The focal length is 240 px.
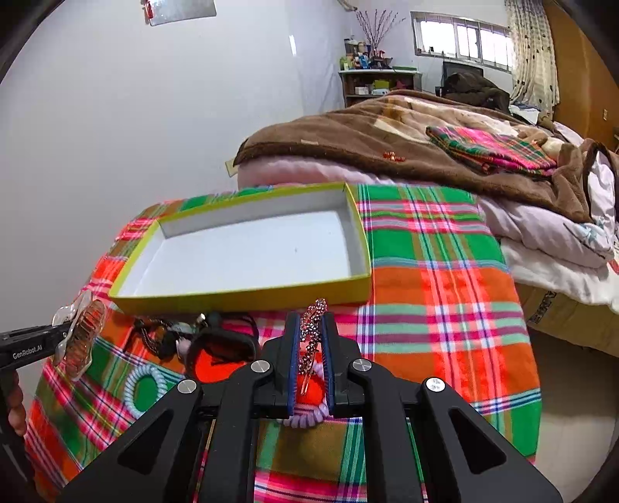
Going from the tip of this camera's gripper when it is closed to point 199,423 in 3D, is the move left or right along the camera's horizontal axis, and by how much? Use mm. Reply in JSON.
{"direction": "left", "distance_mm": 33}

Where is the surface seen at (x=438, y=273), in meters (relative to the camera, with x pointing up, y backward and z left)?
(-0.012, -0.197, -0.120)

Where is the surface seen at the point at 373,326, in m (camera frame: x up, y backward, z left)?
(-0.051, -0.173, -0.050)

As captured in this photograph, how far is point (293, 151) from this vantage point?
466 millimetres

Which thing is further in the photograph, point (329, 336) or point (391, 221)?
point (391, 221)

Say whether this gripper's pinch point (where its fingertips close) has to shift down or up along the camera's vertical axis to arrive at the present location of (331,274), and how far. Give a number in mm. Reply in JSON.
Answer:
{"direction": "up", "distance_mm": 23}

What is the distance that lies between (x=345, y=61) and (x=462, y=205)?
89.43 inches

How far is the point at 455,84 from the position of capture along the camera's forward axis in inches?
52.10

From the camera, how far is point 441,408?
0.05 meters

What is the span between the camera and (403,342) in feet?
0.52

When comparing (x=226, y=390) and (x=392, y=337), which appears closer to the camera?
(x=226, y=390)

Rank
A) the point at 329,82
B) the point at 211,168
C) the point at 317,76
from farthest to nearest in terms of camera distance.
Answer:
the point at 329,82
the point at 317,76
the point at 211,168

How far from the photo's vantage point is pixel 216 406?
0.189 ft

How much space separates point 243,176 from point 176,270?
37.7 cm

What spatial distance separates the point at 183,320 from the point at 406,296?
206 millimetres

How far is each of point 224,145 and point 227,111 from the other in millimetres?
194

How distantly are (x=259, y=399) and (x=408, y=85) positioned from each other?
2.34m

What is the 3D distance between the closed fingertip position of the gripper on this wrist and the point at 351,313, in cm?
6.6

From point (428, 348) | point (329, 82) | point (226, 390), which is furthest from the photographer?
point (329, 82)

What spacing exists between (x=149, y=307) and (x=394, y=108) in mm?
899

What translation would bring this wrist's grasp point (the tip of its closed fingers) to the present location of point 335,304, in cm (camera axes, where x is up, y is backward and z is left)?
(0.0, -6.4, -2.1)

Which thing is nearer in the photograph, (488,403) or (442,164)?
(488,403)

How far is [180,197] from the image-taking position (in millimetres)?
994

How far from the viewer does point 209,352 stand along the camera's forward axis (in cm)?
17.7

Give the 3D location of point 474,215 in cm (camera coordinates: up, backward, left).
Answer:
(5.7, -24.6, -21.2)

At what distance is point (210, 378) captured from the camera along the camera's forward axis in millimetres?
159

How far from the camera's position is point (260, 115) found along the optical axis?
4.011ft
